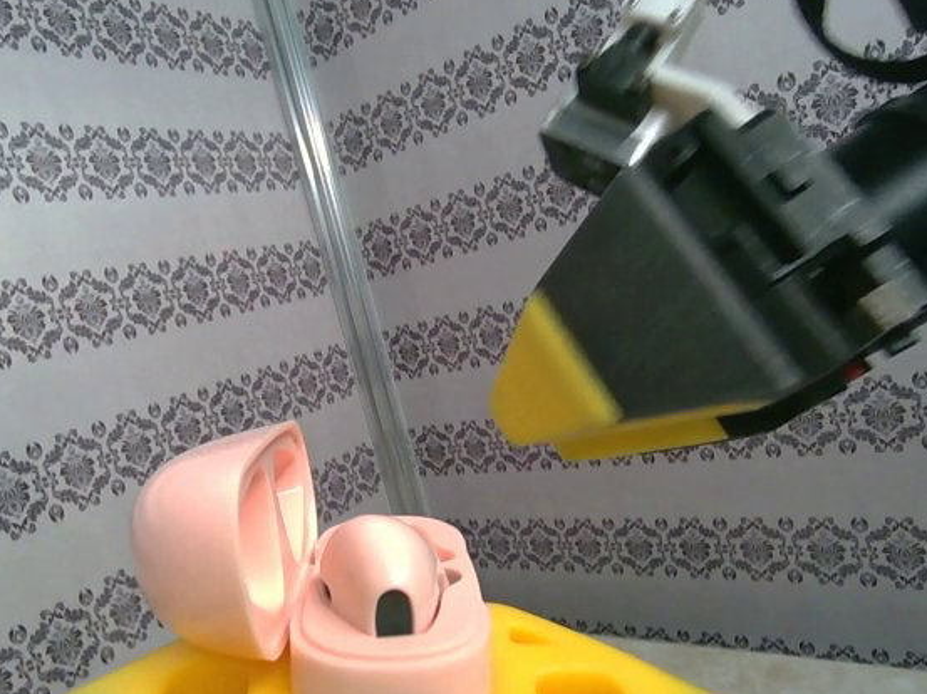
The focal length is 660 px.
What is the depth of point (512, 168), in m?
0.702
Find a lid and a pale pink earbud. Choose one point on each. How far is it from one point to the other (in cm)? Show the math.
Lid: at (223, 518), depth ≈ 6.4 cm
Pale pink earbud: at (384, 584), depth ≈ 6.5 cm
Difference in the image plane ≈ 1.7 cm
Depth difference = 6.5 − 6.4 = 0.1 cm
Distance = √(difference in the image plane² + depth difference²) = √(1.7² + 0.1²) = 1.7 cm
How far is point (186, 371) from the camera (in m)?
0.675
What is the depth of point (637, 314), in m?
0.141
